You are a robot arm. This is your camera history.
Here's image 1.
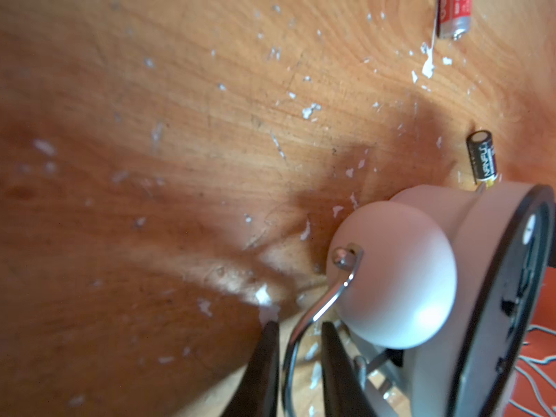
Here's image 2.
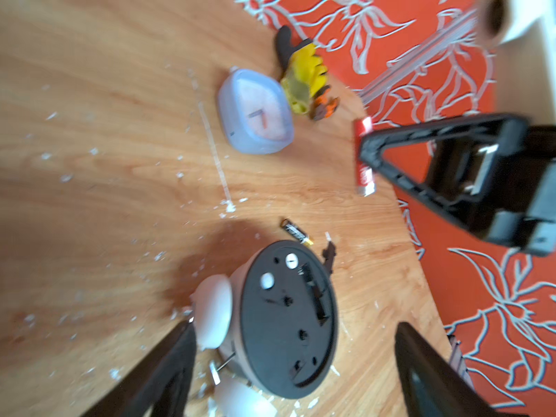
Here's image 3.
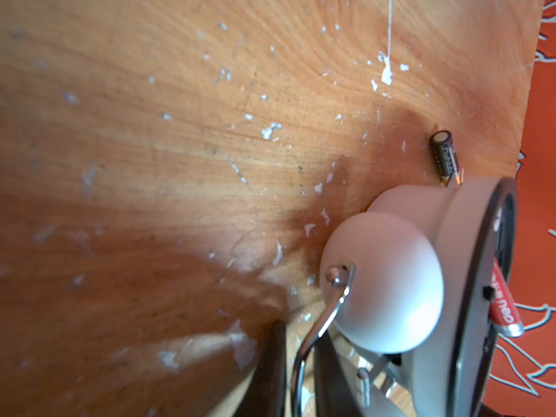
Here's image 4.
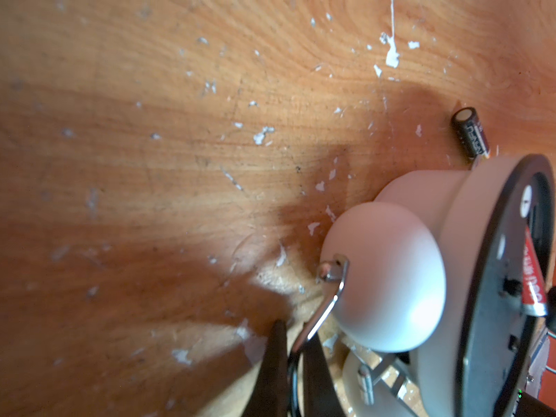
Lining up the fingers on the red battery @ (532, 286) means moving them 4 inches right and 0 inches up.
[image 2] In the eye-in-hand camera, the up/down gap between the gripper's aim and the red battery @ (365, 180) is 1 inch up.
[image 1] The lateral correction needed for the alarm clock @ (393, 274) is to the right.
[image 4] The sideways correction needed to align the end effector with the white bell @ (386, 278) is 1 inch right.
